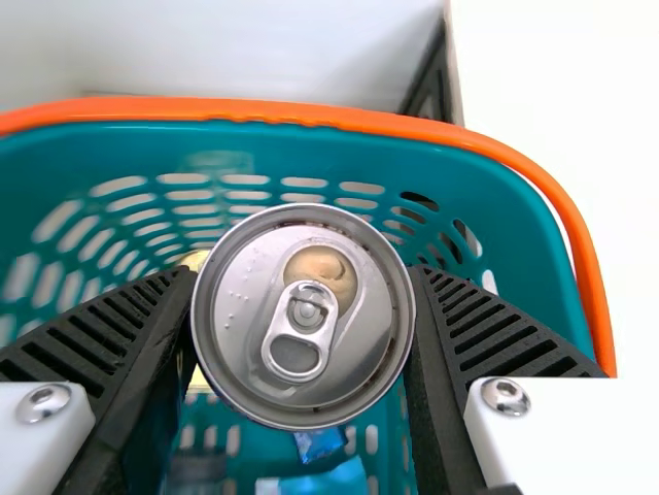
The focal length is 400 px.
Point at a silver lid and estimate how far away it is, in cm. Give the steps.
Pixel: (242, 329)
Edge pixels: (303, 203), (303, 429)
Size in pixels = 429 - 203 = 226 px
Actual size ≈ 5.6 cm
Distance from the camera = focal length × actual size / size in pixels = 400 × 5.6 / 226 = 9.9 cm
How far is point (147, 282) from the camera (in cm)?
11.0
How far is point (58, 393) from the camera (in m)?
0.067
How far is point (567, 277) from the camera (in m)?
0.164
